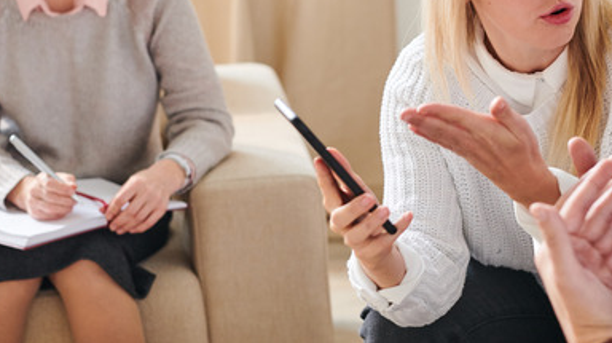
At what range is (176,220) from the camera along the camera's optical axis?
7.70 feet

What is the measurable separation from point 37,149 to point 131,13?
29cm

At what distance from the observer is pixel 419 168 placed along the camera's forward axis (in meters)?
1.68

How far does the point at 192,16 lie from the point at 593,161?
111cm

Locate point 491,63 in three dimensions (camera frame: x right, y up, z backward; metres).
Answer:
(0.26, 0.15, -1.69)

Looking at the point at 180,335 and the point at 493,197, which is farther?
the point at 180,335

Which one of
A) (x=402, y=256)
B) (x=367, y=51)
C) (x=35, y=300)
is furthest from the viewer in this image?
(x=367, y=51)

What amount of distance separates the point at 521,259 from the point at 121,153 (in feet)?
2.65

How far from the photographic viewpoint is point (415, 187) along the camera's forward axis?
1672 millimetres

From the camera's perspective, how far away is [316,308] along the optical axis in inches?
79.9

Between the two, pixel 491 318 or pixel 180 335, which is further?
pixel 180 335

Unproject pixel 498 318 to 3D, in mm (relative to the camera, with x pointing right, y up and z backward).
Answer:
(262, -200, -1630)

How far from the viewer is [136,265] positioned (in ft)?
6.64

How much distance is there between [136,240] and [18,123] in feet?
1.04

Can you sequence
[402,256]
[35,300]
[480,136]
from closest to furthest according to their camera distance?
1. [480,136]
2. [402,256]
3. [35,300]

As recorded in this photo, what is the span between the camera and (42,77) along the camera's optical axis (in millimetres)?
2132

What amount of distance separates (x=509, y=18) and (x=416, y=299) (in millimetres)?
401

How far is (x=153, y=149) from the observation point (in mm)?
2275

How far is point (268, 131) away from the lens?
228 centimetres

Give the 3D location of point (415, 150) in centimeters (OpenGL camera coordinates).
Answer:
(15, 3, -168)

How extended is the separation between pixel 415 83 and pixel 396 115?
54 millimetres

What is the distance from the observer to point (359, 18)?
3291 mm

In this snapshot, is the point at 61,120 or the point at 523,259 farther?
the point at 61,120
